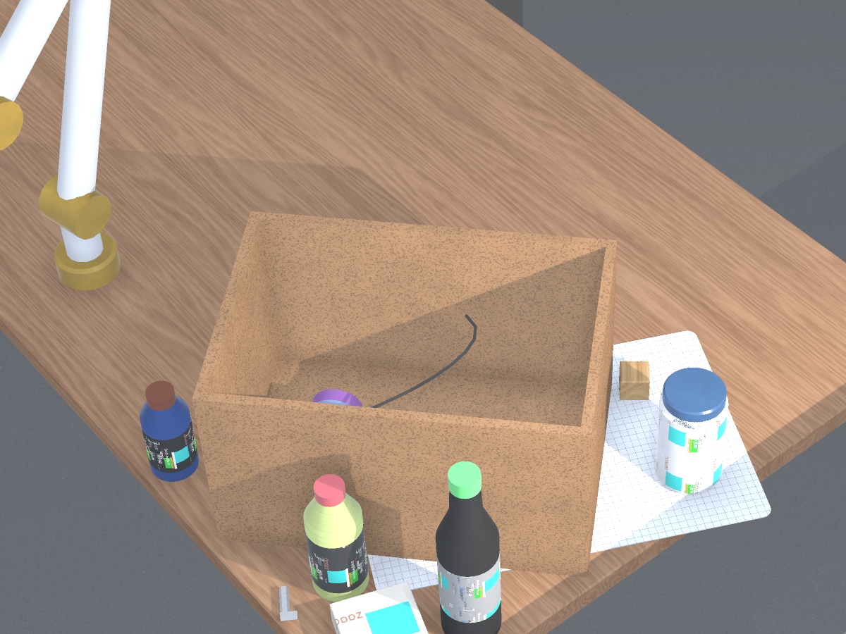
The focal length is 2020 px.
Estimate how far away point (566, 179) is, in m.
2.429
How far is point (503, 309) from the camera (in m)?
2.127
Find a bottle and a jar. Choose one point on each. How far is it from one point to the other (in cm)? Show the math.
Bottle: at (168, 433), depth ≈ 207.9 cm
Jar: at (691, 430), depth ≈ 201.3 cm
Gap in the image plane ≈ 53.0 cm
Depth gap = 207.9 - 201.3 = 6.6 cm
Total distance = sqrt(gap in the image plane^2 + depth gap^2) = sqrt(53.0^2 + 6.6^2) = 53.4 cm
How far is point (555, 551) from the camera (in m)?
2.004
